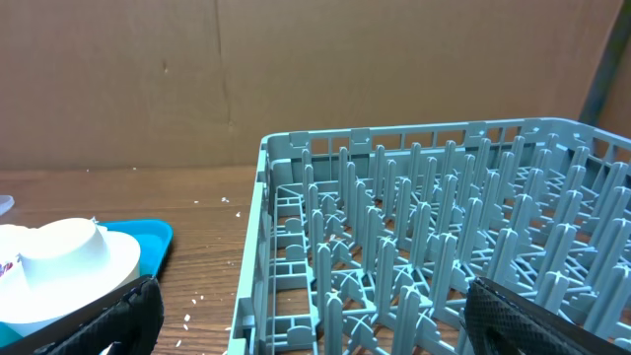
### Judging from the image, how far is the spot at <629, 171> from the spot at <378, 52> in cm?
Approximately 38.3 cm

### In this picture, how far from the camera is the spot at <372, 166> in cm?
Approximately 51.9 cm

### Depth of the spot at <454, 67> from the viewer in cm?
Approximately 57.7 cm

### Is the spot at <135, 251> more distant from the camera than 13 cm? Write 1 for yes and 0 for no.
1

